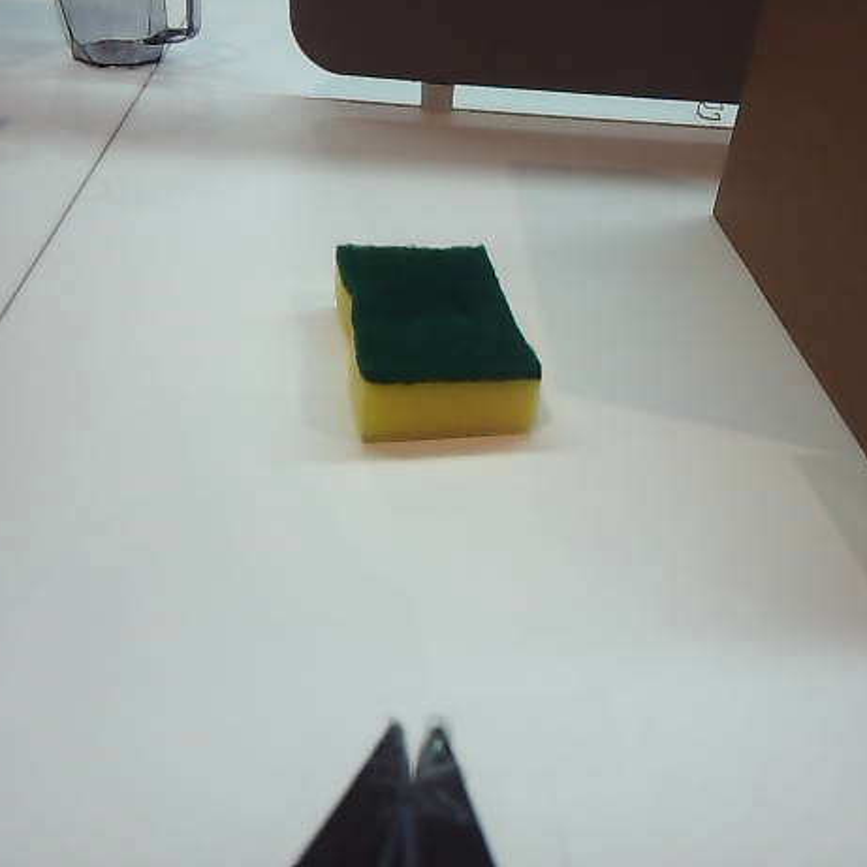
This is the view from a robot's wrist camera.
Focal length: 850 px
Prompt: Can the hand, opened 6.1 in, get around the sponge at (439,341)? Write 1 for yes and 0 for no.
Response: 1

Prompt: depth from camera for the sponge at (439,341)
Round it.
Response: 0.33 m

